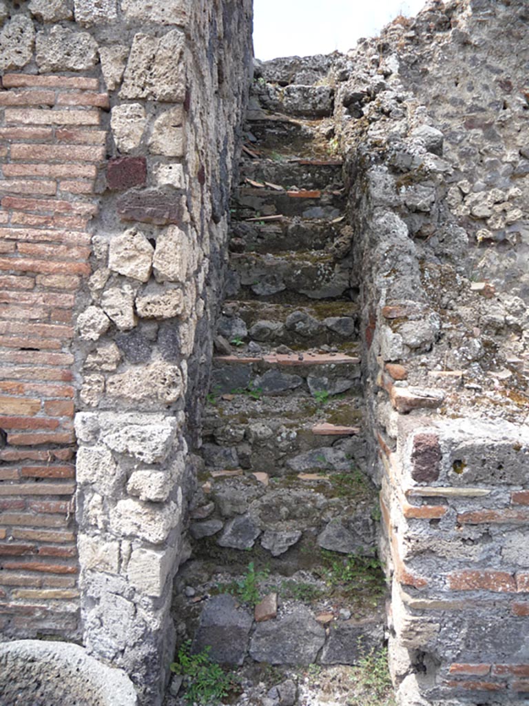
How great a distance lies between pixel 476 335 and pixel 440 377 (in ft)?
1.22

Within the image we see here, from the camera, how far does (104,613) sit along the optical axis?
212 centimetres

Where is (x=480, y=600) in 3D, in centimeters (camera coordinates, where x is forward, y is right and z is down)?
(203, 86, 99)

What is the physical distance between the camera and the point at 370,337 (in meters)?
2.93

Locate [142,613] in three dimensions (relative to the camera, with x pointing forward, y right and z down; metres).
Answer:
(2.08, -0.50, 1.06)

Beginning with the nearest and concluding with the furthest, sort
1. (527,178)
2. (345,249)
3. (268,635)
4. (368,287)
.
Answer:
(268,635), (368,287), (345,249), (527,178)

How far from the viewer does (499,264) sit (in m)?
4.97

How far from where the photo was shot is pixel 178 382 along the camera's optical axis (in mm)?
2100

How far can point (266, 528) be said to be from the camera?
100 inches

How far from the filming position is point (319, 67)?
6668 millimetres

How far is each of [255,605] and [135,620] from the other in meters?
0.59

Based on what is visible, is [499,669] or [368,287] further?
[368,287]

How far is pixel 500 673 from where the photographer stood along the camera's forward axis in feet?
6.73

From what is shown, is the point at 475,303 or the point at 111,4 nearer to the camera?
the point at 111,4

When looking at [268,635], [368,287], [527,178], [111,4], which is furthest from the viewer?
[527,178]

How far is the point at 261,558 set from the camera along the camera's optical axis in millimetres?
2545

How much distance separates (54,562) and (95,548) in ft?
0.69

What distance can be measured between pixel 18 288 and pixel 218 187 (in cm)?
170

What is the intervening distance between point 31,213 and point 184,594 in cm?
184

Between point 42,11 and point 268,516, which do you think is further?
point 268,516

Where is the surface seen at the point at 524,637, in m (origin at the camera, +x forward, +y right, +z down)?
(2.03, 1.04, 1.13)

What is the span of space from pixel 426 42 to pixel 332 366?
4.27 m

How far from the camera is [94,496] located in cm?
209
